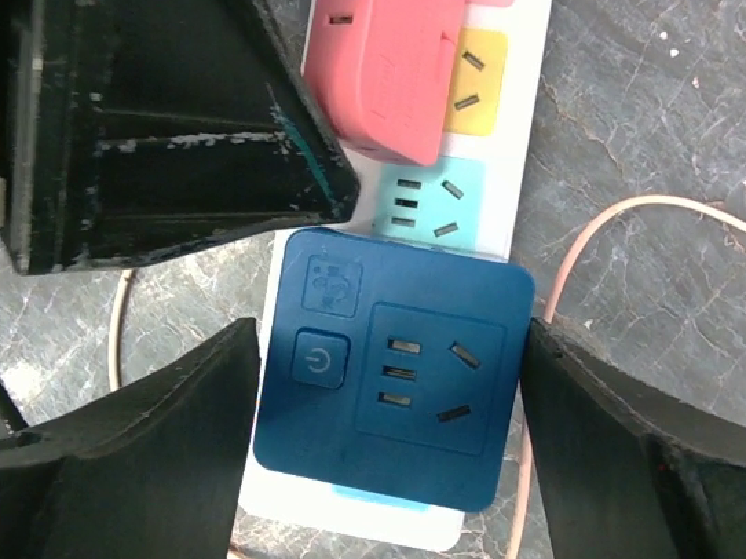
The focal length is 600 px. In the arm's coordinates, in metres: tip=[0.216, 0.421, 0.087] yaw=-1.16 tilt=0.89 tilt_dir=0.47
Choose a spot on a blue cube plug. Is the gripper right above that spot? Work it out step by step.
Blue cube plug: at (392, 371)
Spot straight below the gripper: (388, 329)
Offset right in the image ≈ 0.002 m
Offset up in the image ≈ -0.007 m
Image right, in the arm's axes = (cos(yaw), sin(yaw)) = (cos(-1.16), sin(-1.16)) = (0.399, -0.917)
Image up, in the arm's axes = (-sin(yaw), cos(yaw)) = (0.917, 0.399)
Move = offset right * image right + offset up * image up = 0.002 * (0.399, -0.917) + (-0.007) * (0.917, 0.399) = (-0.006, -0.005) m
New position = tip + move = (0.216, 0.421) + (-0.006, -0.005) = (0.210, 0.416) m
Length of the move = sqrt((-0.006)^2 + (-0.005)^2) = 0.008 m
Lined up (within 0.02 m)? 0.008 < 0.02, so yes
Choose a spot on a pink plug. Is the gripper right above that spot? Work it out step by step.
Pink plug: at (392, 54)
Spot straight below the gripper: (388, 329)
Offset right in the image ≈ 0.001 m
Offset up in the image ≈ 0.069 m
Image right, in the arm's axes = (cos(yaw), sin(yaw)) = (cos(-1.16), sin(-1.16)) = (0.399, -0.917)
Image up, in the arm's axes = (-sin(yaw), cos(yaw)) = (0.917, 0.399)
Move = offset right * image right + offset up * image up = 0.001 * (0.399, -0.917) + 0.069 * (0.917, 0.399) = (0.064, 0.027) m
New position = tip + move = (0.216, 0.421) + (0.064, 0.027) = (0.280, 0.448) m
Length of the move = sqrt(0.064^2 + 0.027^2) = 0.069 m
Lined up (within 0.02 m)? 0.069 >= 0.02, so no
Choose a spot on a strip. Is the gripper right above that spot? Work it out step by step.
Strip: at (525, 83)
Spot straight below the gripper: (388, 329)
Offset right in the image ≈ 0.040 m
Offset up in the image ≈ 0.074 m
Image right, in the arm's axes = (cos(yaw), sin(yaw)) = (cos(-1.16), sin(-1.16)) = (0.399, -0.917)
Image up, in the arm's axes = (-sin(yaw), cos(yaw)) = (0.917, 0.399)
Move = offset right * image right + offset up * image up = 0.040 * (0.399, -0.917) + 0.074 * (0.917, 0.399) = (0.084, -0.007) m
New position = tip + move = (0.216, 0.421) + (0.084, -0.007) = (0.300, 0.414) m
Length of the move = sqrt(0.084^2 + (-0.007)^2) = 0.084 m
Lined up (within 0.02 m)? 0.084 >= 0.02, so no
